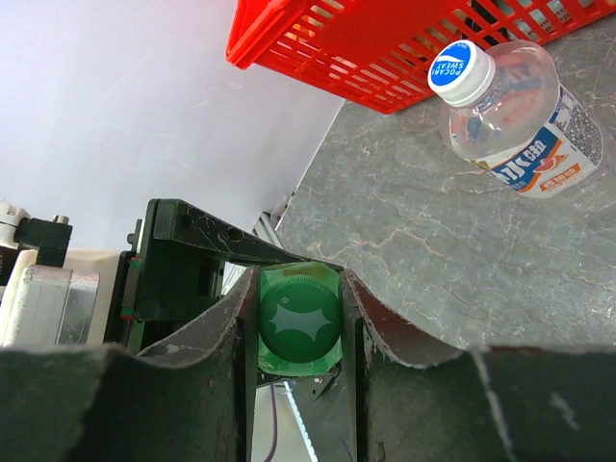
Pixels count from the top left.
Tell me the width of the blue-and-white cap in the real world. (Unit: millimetres) Use a full sentence.
Answer:
The blue-and-white cap has a width of 34 mm.
Compute the norm of the vector from the green bottle near (300, 310) to the blue-and-white cap near (460, 74). (Unit: millimetres) Use a full sentence.
Answer:
The real-world distance between the green bottle near (300, 310) and the blue-and-white cap near (460, 74) is approximately 153 mm.
